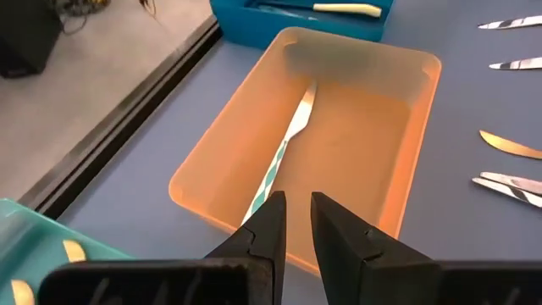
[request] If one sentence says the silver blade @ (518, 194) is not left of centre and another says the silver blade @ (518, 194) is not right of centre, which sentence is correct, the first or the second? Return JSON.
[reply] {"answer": "the first"}
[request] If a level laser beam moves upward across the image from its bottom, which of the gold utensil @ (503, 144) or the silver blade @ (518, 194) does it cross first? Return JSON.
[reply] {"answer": "the silver blade"}
